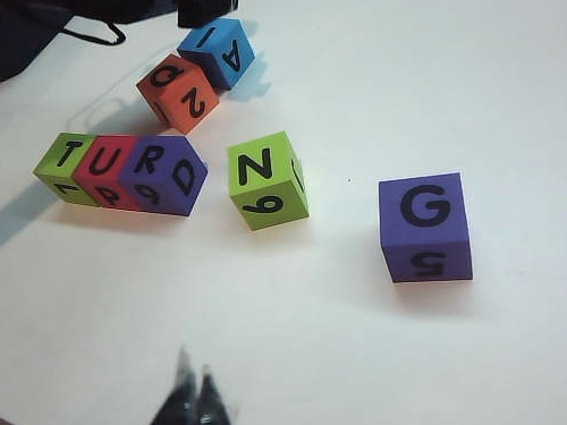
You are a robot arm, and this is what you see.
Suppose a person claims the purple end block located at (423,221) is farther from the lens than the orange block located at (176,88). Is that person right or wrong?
wrong
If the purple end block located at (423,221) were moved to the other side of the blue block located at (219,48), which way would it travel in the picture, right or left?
left
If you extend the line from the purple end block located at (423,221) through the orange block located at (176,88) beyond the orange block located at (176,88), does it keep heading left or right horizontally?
left
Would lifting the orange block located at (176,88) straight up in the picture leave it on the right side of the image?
no
